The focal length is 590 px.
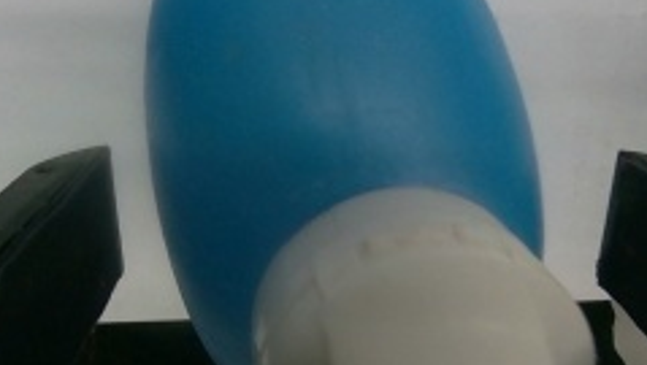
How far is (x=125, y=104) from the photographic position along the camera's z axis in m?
0.238

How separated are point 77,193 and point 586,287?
11.94 inches

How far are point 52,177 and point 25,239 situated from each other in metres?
0.016

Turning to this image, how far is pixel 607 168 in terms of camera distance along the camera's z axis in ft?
0.965

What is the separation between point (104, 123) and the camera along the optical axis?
240mm

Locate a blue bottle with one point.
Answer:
[342,114]

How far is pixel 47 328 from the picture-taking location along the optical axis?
7.6 cm

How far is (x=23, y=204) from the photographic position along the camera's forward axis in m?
0.076

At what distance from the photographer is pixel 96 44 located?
8.86 inches

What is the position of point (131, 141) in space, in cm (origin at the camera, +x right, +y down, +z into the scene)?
(-8.2, -1.7, 24.5)

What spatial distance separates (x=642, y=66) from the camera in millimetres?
272

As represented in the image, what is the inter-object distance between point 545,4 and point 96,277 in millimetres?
224

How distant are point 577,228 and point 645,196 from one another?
0.231 metres

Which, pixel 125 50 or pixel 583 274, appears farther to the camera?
pixel 583 274

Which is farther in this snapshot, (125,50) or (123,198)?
(123,198)

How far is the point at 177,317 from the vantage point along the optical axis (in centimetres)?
28.8

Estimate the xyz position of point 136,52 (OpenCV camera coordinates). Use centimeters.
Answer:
(-7.5, -5.2, 22.9)
